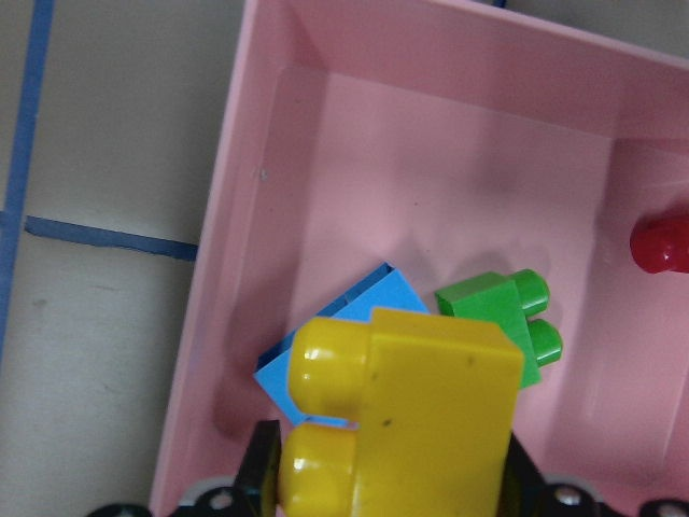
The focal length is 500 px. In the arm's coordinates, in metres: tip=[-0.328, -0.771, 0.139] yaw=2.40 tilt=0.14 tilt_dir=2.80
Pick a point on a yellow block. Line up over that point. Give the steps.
Yellow block: pixel (405, 414)
Where the gripper would land: (386, 439)
Gap right in the picture ≈ -0.003 m
Gap up in the picture ≈ 0.022 m
Picture right, in the arm's axes = (cos(yaw), sin(yaw)) = (cos(2.40), sin(2.40)) = (-0.737, 0.675)
Picture up, in the arm's axes = (-sin(yaw), cos(yaw)) = (-0.675, -0.737)
Move = gap right × picture right + gap up × picture up = -0.003 × (-0.737, 0.675) + 0.022 × (-0.675, -0.737) = (-0.013, -0.018) m
Goal = tip + move = (-0.328, -0.771) + (-0.013, -0.018) = (-0.341, -0.789) m
Distance to move = √((-0.013)² + (-0.018)²) = 0.022 m
Lined up before moving (within 0.02 m)? 0.022 ≥ 0.02, so no
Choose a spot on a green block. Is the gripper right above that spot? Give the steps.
Green block: pixel (506, 312)
Where the gripper would land: (386, 439)
Gap right in the picture ≈ 0.088 m
Gap up in the picture ≈ 0.021 m
Picture right, in the arm's axes = (cos(yaw), sin(yaw)) = (cos(2.40), sin(2.40)) = (-0.737, 0.675)
Picture up, in the arm's axes = (-sin(yaw), cos(yaw)) = (-0.675, -0.737)
Move = gap right × picture right + gap up × picture up = 0.088 × (-0.737, 0.675) + 0.021 × (-0.675, -0.737) = (-0.079, 0.044) m
Goal = tip + move = (-0.328, -0.771) + (-0.079, 0.044) = (-0.407, -0.727) m
Distance to move = √((-0.079)² + 0.044²) = 0.090 m
Lined up (within 0.02 m)? 0.090 ≥ 0.02, so no
